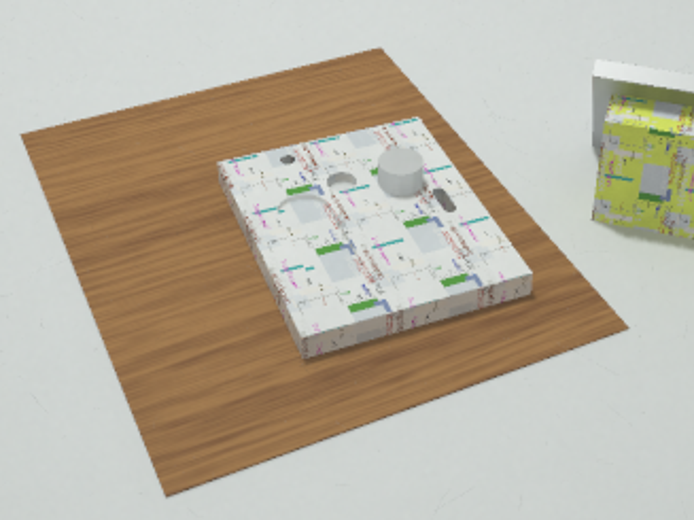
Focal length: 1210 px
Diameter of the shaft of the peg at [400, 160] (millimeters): 34 mm
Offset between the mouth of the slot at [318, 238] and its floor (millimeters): 4 mm
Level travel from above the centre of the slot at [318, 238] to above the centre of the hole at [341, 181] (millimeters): 67 mm
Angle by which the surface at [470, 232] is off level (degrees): 0°
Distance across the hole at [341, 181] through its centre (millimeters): 23 mm
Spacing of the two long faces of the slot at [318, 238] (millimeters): 39 mm
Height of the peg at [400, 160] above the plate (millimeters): 19 mm
